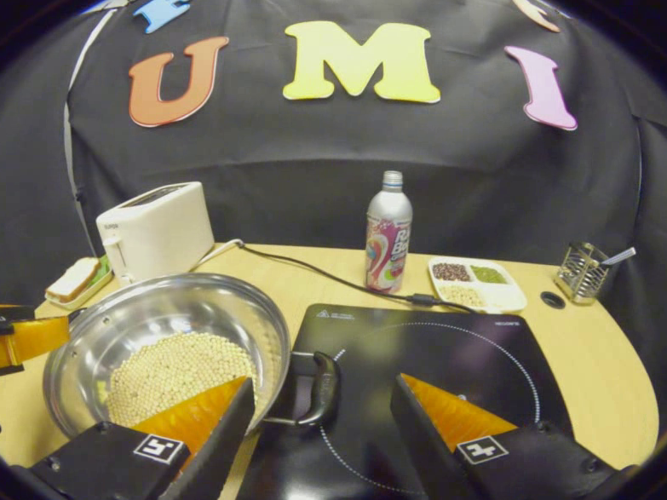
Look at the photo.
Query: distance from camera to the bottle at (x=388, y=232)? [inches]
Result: 14.9 inches
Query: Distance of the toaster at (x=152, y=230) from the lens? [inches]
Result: 14.7 inches
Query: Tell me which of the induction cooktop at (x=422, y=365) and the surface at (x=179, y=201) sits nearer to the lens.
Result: the induction cooktop at (x=422, y=365)
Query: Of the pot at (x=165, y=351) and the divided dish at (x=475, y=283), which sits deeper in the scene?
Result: the divided dish
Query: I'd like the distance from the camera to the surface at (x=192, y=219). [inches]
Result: 19.3 inches
